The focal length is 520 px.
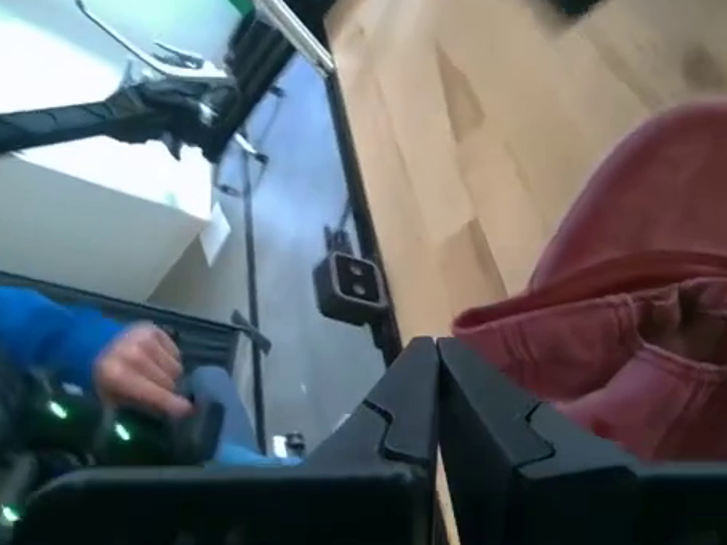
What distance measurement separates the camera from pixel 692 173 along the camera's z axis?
0.239 metres

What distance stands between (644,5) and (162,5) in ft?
10.269

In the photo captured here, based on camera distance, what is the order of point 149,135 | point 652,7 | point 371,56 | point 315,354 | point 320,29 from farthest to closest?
point 315,354 > point 149,135 > point 320,29 > point 371,56 > point 652,7

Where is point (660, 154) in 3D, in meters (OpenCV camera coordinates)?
(0.145, -0.058, 0.244)

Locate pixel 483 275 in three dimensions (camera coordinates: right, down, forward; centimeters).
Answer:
(8.1, 0.2, 34.6)

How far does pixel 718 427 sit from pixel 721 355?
0.031 meters

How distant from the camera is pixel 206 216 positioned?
327.5 cm

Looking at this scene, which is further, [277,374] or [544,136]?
[277,374]

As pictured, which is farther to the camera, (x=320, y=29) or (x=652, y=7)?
(x=320, y=29)

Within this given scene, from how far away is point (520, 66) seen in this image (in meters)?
0.374

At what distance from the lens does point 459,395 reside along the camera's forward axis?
3.17 inches

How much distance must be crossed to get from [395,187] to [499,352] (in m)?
0.237

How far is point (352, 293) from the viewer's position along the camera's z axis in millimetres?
390

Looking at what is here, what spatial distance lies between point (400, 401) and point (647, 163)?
0.229m

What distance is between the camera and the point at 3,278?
2116mm

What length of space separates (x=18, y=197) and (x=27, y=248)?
0.340 metres

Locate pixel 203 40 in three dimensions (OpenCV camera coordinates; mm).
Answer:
(-916, -1337, 3019)

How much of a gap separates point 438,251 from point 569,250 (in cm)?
14.2

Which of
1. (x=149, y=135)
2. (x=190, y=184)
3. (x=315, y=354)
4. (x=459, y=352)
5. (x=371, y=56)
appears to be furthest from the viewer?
(x=190, y=184)

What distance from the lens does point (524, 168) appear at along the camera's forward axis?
1.130 feet

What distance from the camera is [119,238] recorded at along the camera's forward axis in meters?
3.175

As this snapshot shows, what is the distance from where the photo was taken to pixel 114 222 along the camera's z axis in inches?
121.58
